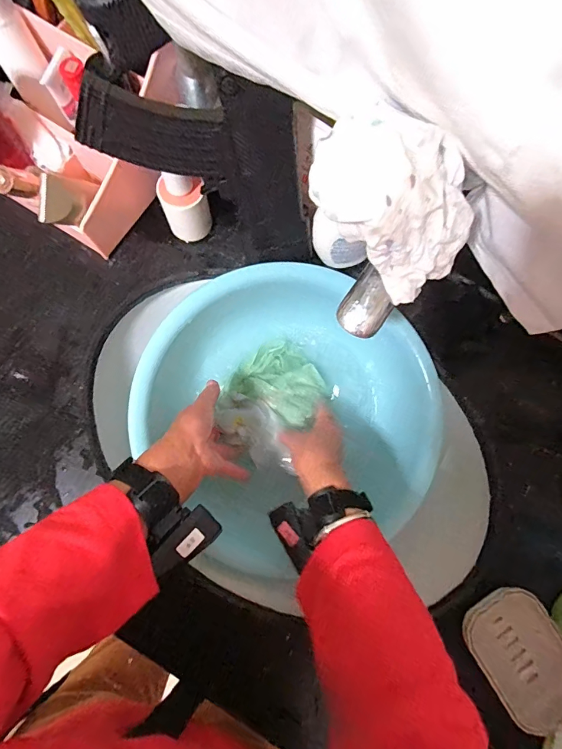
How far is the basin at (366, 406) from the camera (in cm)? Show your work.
Endpoints: (285, 261), (285, 579)
Physical size ≈ 39.3 cm
Size in pixels = 579 - 261 = 318 px
Focal length ≈ 400 px
Depth = focal length × physical size / size in pixels = 400 × 39.3 / 318 = 49.4 cm
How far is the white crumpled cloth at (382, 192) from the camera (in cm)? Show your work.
Endpoints: (335, 123), (451, 269)
Physical size ≈ 14.2 cm
Size in pixels = √((451 - 335)² + (269 - 123)²) = 186 px
Depth = focal length × physical size / size in pixels = 400 × 14.2 / 186 = 30.5 cm
